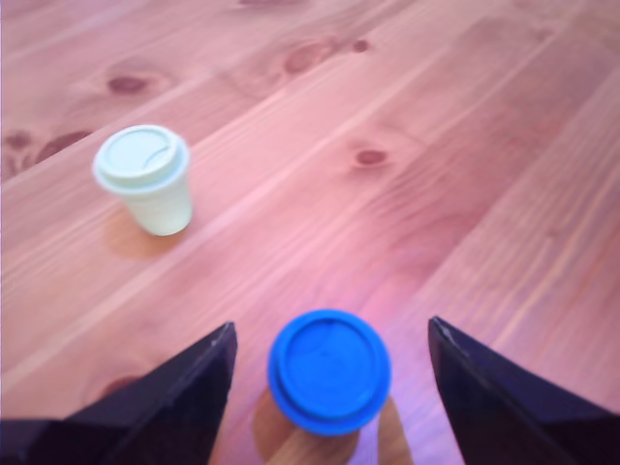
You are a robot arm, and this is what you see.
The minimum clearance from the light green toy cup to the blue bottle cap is 3.0 inches.
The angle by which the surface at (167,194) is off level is 76 deg.
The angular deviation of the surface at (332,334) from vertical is 87 deg.
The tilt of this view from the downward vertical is 35 deg.
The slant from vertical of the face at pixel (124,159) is 89 deg.
